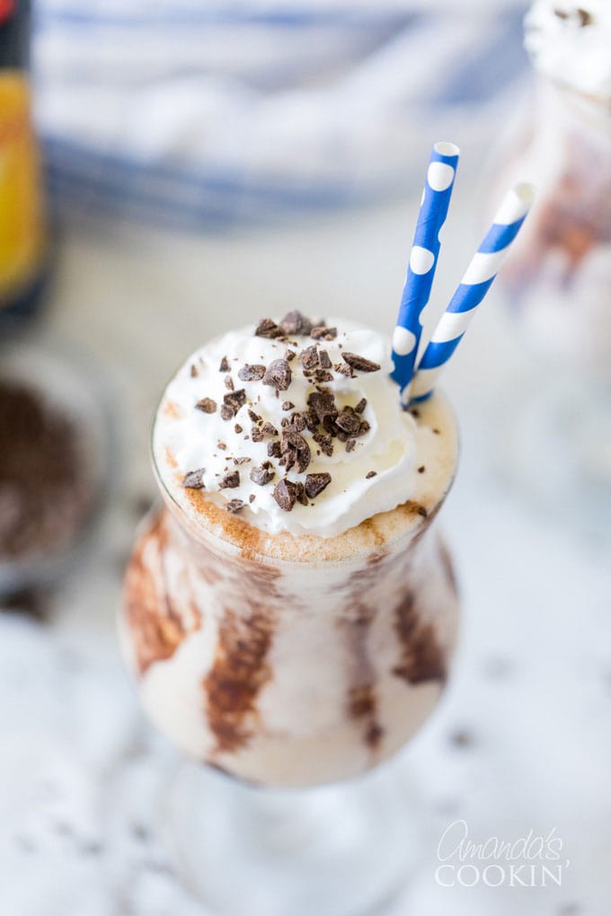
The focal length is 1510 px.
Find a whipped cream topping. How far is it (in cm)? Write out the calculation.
Pixel: (290, 428)
Endpoints: (158, 418), (436, 440)
Size in pixels = √((436 - 158)² + (440 - 418)²) = 279 px
True size ≈ 6.8 cm
Distance = focal length · true size / size in pixels = 1510 · 6.8 / 279 = 36.8 cm
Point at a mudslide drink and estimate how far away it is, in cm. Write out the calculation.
Pixel: (293, 554)
Endpoints: (282, 785), (304, 320)
Size in pixels = √((304 - 282)² + (785 - 320)²) = 466 px
True size ≈ 11.9 cm
Distance = focal length · true size / size in pixels = 1510 · 11.9 / 466 = 38.6 cm
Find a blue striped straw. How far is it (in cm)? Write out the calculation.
Pixel: (422, 260)
Endpoints: (402, 396), (447, 143)
Size in pixels = √((447 - 402)² + (396 - 143)²) = 257 px
True size ≈ 6.0 cm
Distance = focal length · true size / size in pixels = 1510 · 6.0 / 257 = 35.3 cm
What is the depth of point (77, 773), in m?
0.500
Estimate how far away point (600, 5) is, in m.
0.455
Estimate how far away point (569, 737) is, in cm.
51.9
